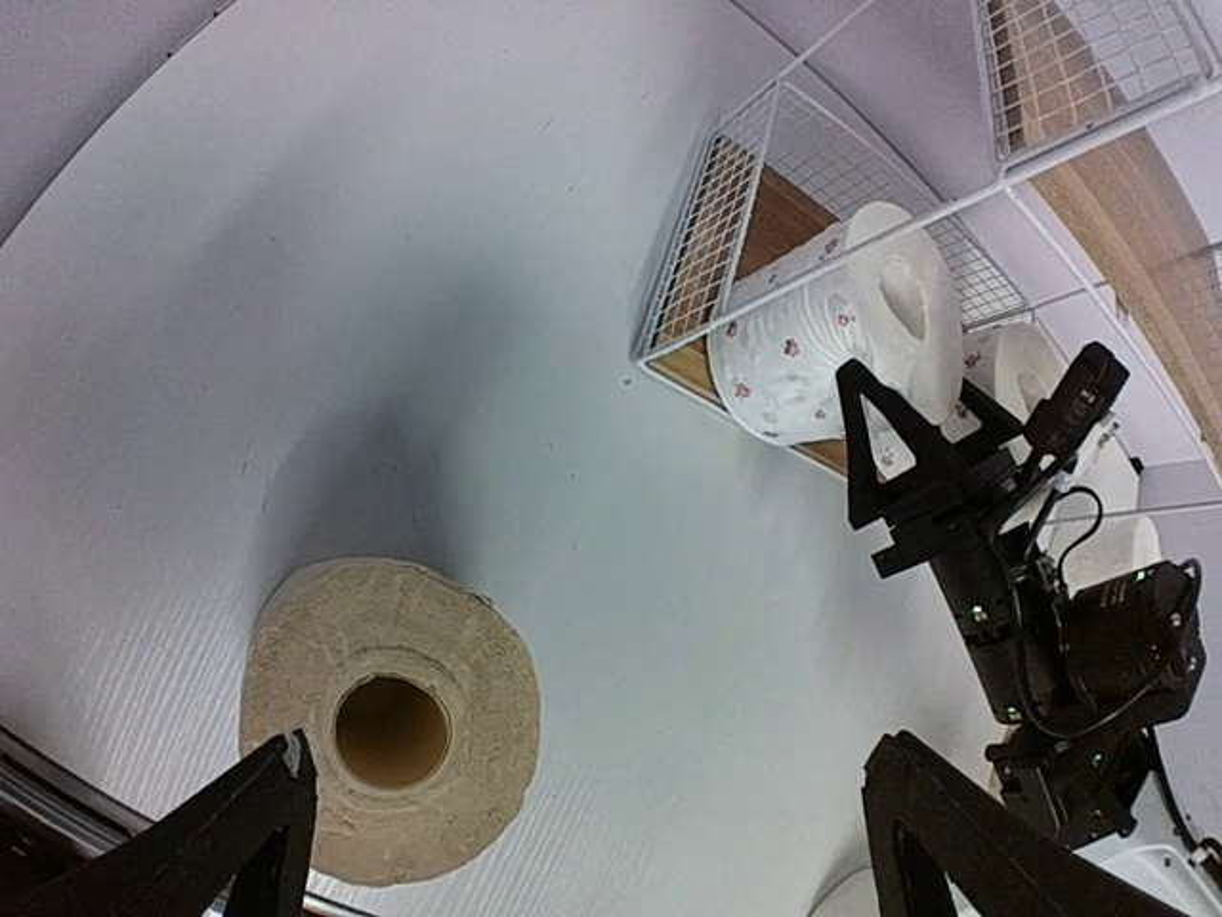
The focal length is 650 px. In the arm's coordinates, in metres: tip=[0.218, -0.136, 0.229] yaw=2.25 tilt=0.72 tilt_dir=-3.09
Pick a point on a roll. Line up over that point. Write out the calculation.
Roll: at (409, 686)
Spot straight below the gripper: (419, 648)
Gap right in the image ≈ -0.001 m
Gap up in the image ≈ -0.017 m
Image right, in the arm's axes = (cos(yaw), sin(yaw)) = (cos(2.25), sin(2.25)) = (-0.628, 0.778)
Image up, in the arm's axes = (-sin(yaw), cos(yaw)) = (-0.778, -0.628)
Move = gap right × image right + gap up × image up = -0.001 × (-0.628, 0.778) + (-0.017) × (-0.778, -0.628) = (0.014, 0.010) m
Target = tip + move = (0.218, -0.136) + (0.014, 0.010) = (0.232, -0.126) m
Length of the move = √(0.014² + 0.010²) = 0.017 m
Already lined up (within 0.02 m)? 0.017 < 0.02, so yes
